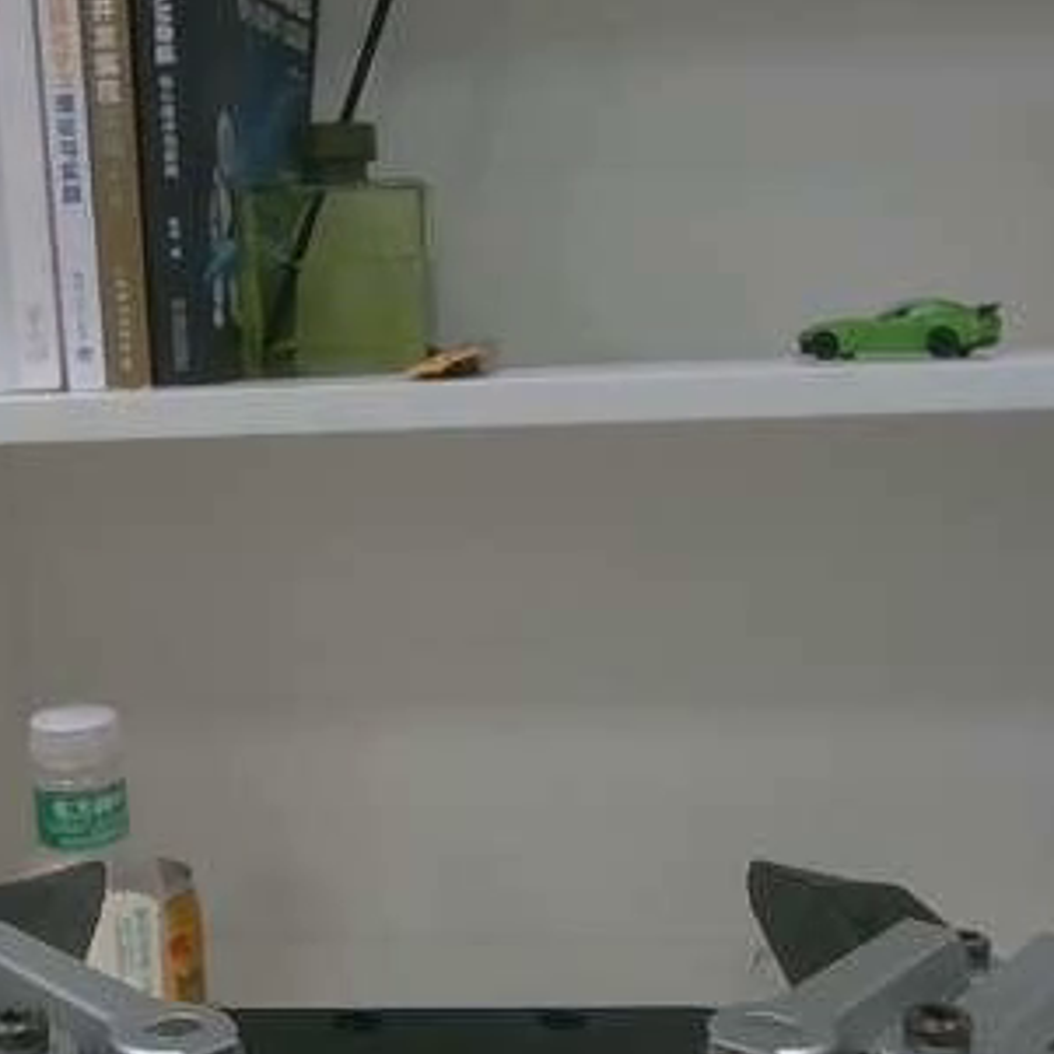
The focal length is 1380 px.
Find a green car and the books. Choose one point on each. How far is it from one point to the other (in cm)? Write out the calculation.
Green car: pixel (905, 334), depth ≈ 57.6 cm
Books: pixel (68, 64), depth ≈ 58.2 cm
Gap across the image ≈ 37.0 cm
Depth gap = 58.2 - 57.6 = 0.6 cm
Straight-line distance = √(gap across the image² + depth gap²) = √(37.0² + 0.6²) = 37.0 cm
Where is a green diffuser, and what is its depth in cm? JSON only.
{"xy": [337, 253], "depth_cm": 64.5}
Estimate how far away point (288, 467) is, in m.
0.793
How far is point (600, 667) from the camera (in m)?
0.796
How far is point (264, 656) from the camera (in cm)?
81.4
